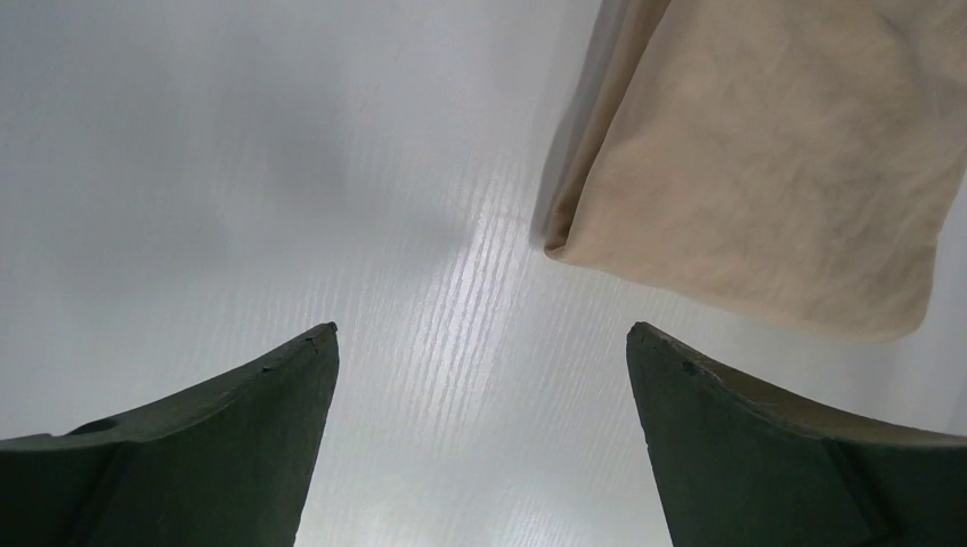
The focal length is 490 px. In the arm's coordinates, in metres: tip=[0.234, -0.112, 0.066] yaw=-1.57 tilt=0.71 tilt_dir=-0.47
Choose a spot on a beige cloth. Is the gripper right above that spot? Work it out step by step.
Beige cloth: at (756, 196)
Going straight down, the gripper lands at: (431, 287)
Error right in the image: about 0.150 m
Error up in the image: about 0.034 m
Image right, in the arm's axes = (cos(yaw), sin(yaw)) = (cos(-1.57), sin(-1.57)) = (0.001, -1.000)
Image up, in the arm's axes = (-sin(yaw), cos(yaw)) = (1.000, 0.001)
Move = error right * image right + error up * image up = 0.150 * (0.001, -1.000) + 0.034 * (1.000, 0.001) = (0.034, -0.150) m
New position = tip + move = (0.234, -0.112) + (0.034, -0.150) = (0.268, -0.262) m
Distance to move = sqrt(0.034^2 + (-0.150)^2) = 0.154 m
Lined up (within 0.02 m)? 0.154 >= 0.02, so no
